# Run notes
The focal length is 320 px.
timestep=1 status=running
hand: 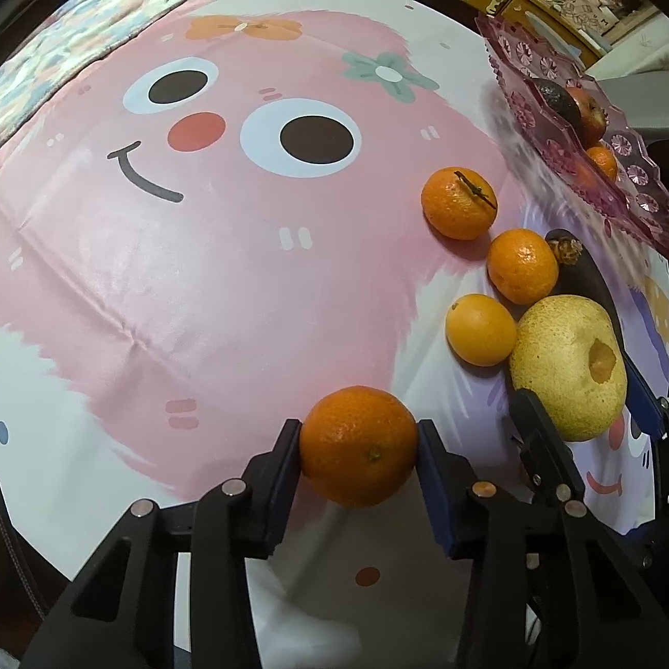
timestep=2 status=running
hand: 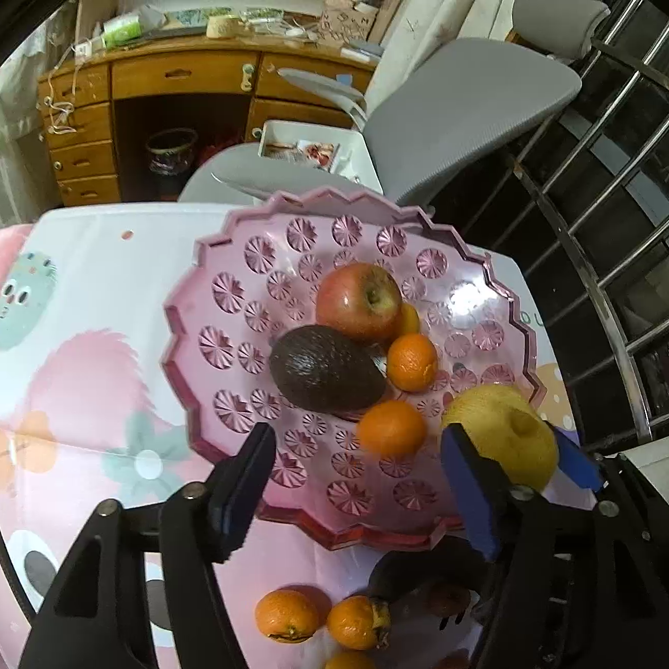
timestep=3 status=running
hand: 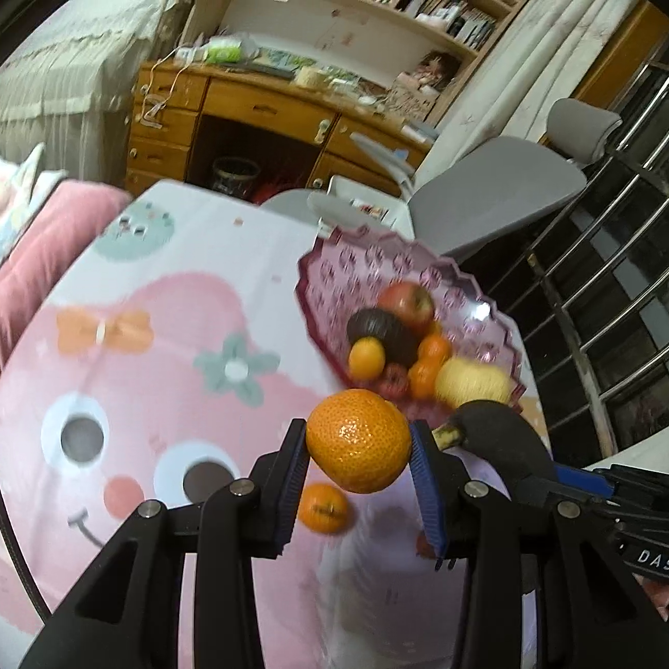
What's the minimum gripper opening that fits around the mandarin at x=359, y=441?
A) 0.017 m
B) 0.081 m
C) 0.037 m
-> C)
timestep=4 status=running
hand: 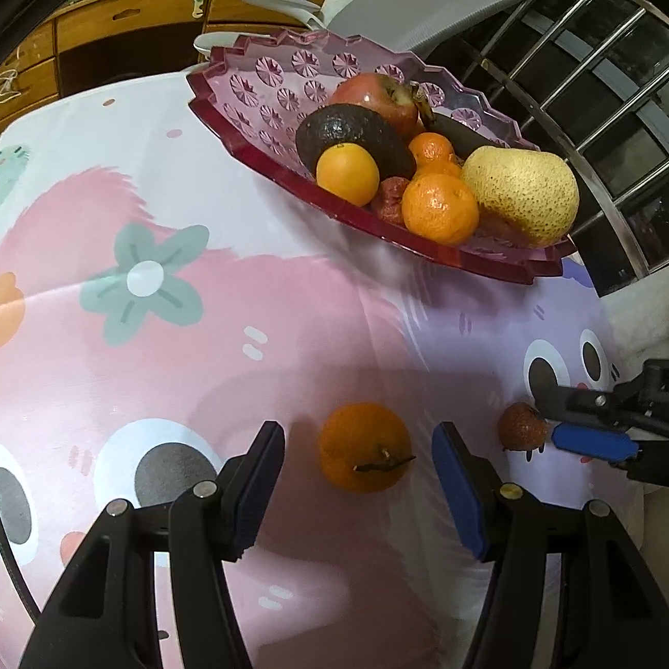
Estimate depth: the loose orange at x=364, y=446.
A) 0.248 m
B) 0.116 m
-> B)
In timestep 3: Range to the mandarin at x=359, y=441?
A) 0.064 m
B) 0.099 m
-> B)
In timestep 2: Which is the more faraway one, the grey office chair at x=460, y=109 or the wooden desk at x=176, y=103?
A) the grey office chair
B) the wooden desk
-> B)
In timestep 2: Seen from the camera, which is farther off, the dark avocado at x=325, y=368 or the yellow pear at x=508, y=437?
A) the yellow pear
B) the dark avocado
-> B)
